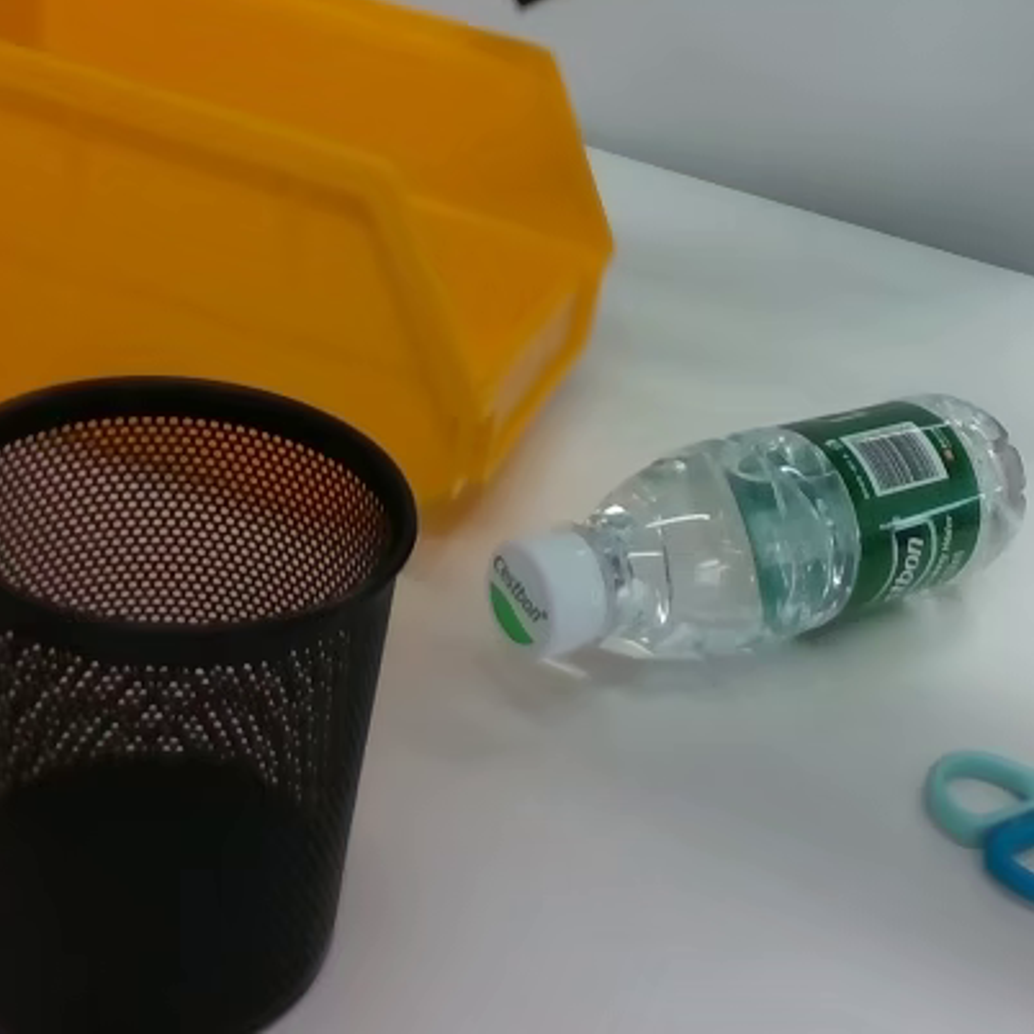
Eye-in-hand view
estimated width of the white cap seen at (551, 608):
2.9 cm
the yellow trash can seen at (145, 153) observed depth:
40.3 cm
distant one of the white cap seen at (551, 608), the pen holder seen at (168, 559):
the white cap
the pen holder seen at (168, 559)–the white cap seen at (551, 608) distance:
10.0 cm
